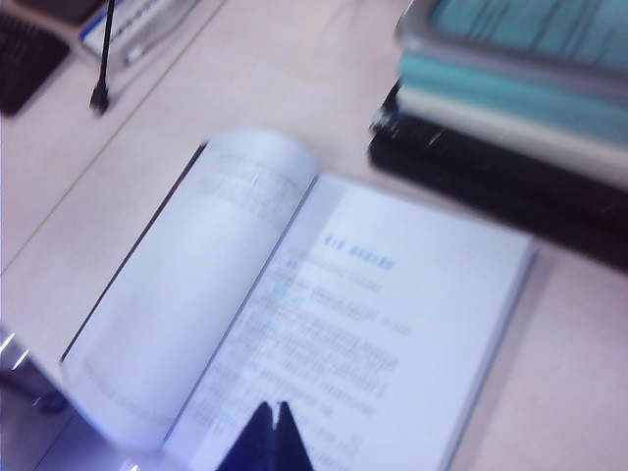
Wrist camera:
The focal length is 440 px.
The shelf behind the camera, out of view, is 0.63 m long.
[request] Could you estimate how far the book at 343,314 is from the camera? Round it. Spell it out.
[reply] thirty-four centimetres
[request] Guess how far the point at 441,384 is from the lens. Round it. Spell it out.
[reply] thirty centimetres
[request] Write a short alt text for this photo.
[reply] A blurry view of a book lying open on a pale surface beside a stack of dark, white and teal items.
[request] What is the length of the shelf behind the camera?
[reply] The shelf behind the camera is 0.63 m long.
[request] Give me the depth of the point at 505,156. Round it. Spell it out.
[reply] thirty-three centimetres
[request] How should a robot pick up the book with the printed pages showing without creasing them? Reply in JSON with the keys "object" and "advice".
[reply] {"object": "book", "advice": "Close it gently first, then grip it firmly by the spine or across both covers, not by loose pages."}
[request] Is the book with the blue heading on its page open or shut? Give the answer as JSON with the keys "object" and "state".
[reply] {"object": "book", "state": "open"}
